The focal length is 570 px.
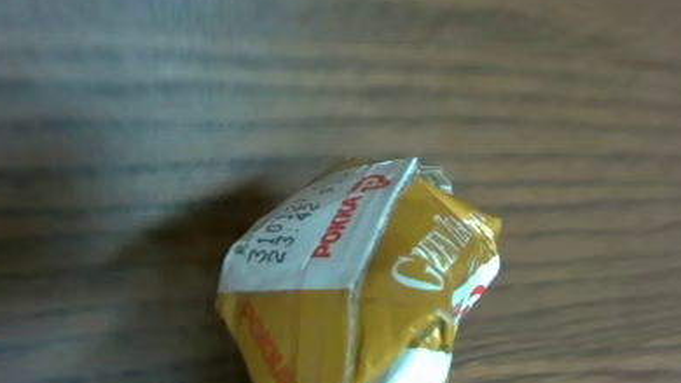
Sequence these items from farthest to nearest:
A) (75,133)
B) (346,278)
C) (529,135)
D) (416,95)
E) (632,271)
(632,271)
(529,135)
(416,95)
(75,133)
(346,278)

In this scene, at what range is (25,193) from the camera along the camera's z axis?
13.0cm

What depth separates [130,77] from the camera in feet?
0.458

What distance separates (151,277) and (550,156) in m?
0.142

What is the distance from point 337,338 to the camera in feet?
0.234

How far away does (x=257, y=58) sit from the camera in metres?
0.154

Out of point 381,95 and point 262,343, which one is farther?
point 381,95

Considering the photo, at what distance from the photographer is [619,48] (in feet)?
0.720

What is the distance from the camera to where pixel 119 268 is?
14.0cm

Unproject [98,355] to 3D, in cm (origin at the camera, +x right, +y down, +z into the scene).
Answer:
(-5.8, 3.9, 13.8)

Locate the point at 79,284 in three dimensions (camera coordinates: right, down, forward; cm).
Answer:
(-6.1, 2.2, 13.6)

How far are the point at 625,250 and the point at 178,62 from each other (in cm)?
18.4

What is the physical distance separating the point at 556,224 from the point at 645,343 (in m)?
0.075

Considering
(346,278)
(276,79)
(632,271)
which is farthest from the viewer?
(632,271)

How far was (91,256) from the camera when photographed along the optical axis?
13.7 centimetres

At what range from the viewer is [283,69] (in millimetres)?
157

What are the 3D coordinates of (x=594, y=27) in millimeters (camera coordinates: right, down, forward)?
(98, -63, 213)

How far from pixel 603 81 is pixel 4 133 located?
7.87 inches

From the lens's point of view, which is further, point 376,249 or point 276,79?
point 276,79

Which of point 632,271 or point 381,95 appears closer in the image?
point 381,95

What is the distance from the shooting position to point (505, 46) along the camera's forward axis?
0.193 meters

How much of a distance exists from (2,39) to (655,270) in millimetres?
243

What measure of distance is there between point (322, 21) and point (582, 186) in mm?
119
